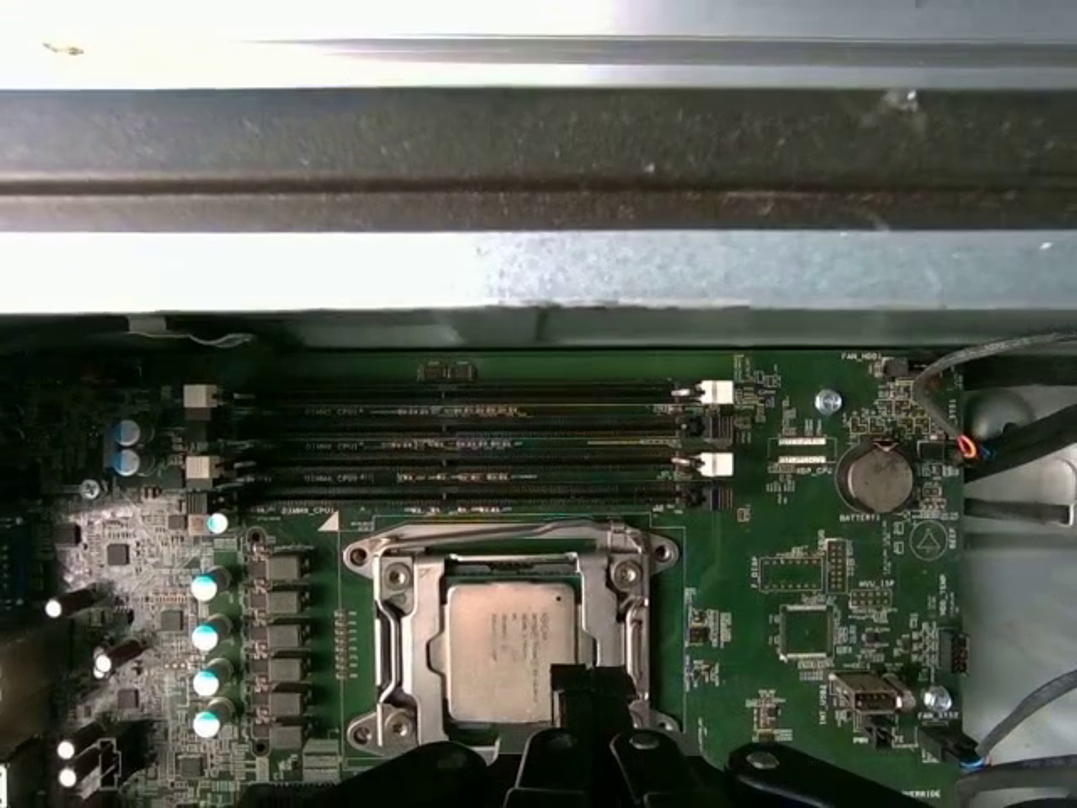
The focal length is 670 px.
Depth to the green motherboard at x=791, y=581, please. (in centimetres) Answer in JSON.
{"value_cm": 20.8}
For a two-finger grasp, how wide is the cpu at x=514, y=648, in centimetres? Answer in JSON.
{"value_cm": 4.5}
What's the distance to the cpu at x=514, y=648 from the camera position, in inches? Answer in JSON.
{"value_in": 7.8}
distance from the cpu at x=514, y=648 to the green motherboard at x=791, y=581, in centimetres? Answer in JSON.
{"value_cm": 8.9}
